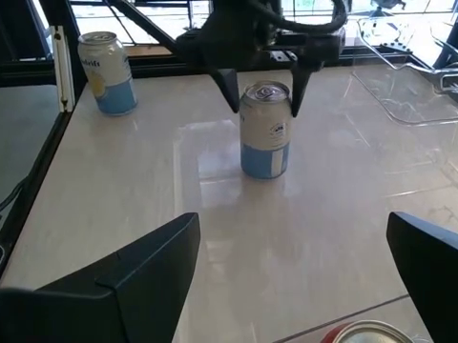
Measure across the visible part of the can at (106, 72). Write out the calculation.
Physical span: about 6.3 cm
Endpoints: (88, 80), (128, 65)
Span in the image = sqrt((128 - 88)^2 + (80 - 65)^2) = 43 px
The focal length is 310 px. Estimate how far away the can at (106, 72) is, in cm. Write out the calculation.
Distance from the camera = focal length * physical span / span in the image = 310 * 6.3 / 43 = 45.4 cm
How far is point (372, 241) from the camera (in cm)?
36.5
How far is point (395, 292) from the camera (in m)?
0.319
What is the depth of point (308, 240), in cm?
36.2
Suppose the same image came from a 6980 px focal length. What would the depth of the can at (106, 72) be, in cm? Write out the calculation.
Distance from the camera = focal length * physical span / span in the image = 6980 * 6.3 / 43 = 1022.7 cm
